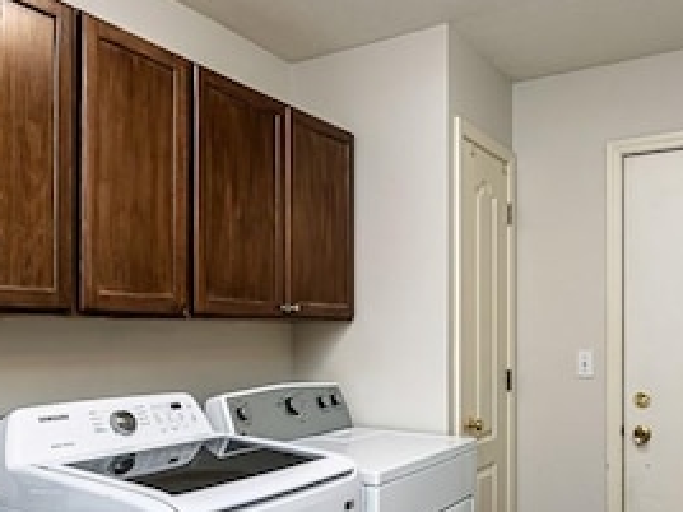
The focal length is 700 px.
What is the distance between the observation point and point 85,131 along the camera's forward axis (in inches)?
68.8

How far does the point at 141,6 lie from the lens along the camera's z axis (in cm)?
239

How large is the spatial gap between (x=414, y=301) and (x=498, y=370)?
23.7 inches

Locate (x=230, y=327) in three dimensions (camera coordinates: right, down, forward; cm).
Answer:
(-43, 28, 269)

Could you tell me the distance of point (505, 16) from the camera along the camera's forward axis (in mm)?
2651

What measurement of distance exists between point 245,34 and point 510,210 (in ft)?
4.44

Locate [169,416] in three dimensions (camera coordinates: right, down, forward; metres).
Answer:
(-0.52, 0.49, 2.07)

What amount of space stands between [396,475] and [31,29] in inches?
57.0

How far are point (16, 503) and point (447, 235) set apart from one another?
169 centimetres

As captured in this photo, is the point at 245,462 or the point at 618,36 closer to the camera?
the point at 245,462

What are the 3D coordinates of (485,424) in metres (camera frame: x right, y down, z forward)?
(0.59, 0.70, 2.84)

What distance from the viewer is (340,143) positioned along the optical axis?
278 centimetres

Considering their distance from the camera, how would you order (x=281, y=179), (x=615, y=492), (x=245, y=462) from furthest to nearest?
(x=615, y=492)
(x=281, y=179)
(x=245, y=462)

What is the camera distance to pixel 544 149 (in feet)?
10.6

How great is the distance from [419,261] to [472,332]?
0.37 m

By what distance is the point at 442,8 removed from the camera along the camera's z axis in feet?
8.51

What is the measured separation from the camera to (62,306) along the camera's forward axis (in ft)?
5.47

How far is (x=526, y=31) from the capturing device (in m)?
2.78

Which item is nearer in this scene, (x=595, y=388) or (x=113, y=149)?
(x=113, y=149)

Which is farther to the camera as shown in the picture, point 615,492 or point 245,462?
point 615,492

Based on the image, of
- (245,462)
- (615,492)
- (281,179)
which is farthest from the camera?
(615,492)

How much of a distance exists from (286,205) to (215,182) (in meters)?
0.35

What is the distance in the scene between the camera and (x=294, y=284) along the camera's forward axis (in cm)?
246
